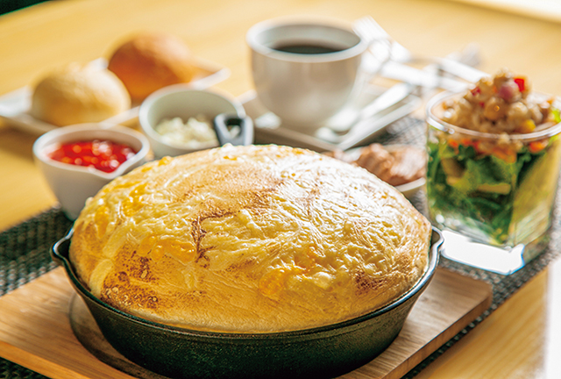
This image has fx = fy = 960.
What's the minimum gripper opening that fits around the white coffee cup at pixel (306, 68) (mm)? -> about 86mm
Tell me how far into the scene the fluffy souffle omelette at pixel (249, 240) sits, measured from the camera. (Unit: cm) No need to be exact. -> about 46cm
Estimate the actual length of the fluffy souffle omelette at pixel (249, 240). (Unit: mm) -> about 171mm
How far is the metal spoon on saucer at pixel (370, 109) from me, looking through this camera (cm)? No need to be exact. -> about 72cm
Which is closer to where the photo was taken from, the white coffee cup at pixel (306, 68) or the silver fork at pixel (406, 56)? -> the white coffee cup
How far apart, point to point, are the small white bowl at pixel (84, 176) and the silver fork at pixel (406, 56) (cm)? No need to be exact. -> about 34cm
